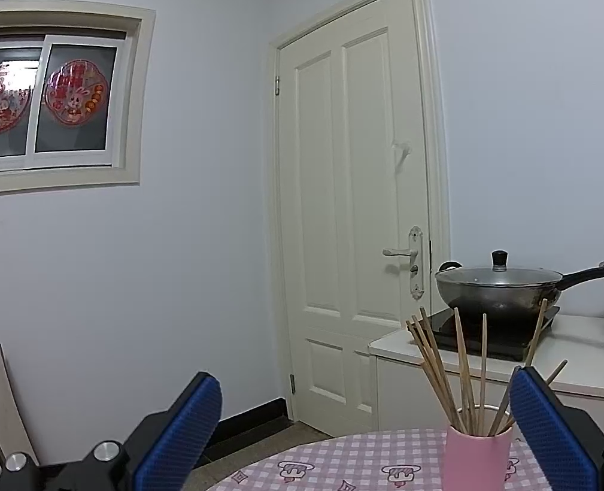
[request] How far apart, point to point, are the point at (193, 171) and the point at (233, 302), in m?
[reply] 0.64
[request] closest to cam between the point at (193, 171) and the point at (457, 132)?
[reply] point at (457, 132)
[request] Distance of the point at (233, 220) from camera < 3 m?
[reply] Yes
